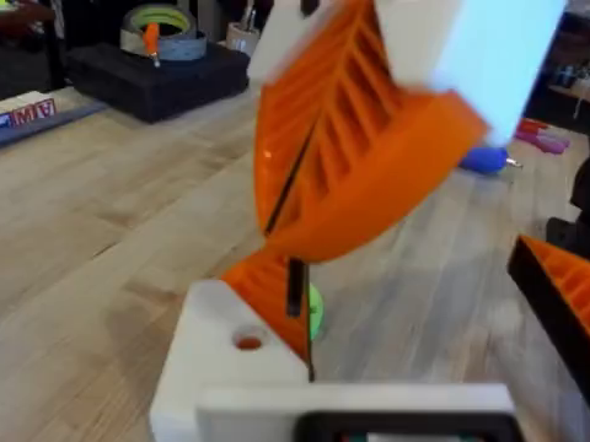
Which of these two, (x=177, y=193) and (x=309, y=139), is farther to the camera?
(x=177, y=193)

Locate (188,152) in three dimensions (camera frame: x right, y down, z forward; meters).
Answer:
(-0.135, -0.087, 0.574)

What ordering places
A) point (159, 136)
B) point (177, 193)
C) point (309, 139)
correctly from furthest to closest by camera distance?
1. point (159, 136)
2. point (177, 193)
3. point (309, 139)

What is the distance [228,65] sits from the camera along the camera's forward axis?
70.3cm

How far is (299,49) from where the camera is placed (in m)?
0.134

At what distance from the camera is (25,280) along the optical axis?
368 mm

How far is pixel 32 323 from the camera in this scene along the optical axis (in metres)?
0.335

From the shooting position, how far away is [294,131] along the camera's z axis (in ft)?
0.427

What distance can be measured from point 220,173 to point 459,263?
291 mm

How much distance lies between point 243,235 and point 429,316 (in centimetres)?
19.4

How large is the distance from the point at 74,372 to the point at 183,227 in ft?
0.579

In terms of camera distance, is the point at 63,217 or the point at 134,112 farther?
the point at 134,112

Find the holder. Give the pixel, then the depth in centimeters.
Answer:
(242, 39), 82.8 centimeters

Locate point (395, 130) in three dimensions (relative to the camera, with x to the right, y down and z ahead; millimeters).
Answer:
(21, -19, 95)

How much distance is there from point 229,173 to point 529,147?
1.693 ft

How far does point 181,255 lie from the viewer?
41.6cm

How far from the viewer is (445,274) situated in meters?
0.444

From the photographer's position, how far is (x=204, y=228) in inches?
17.82
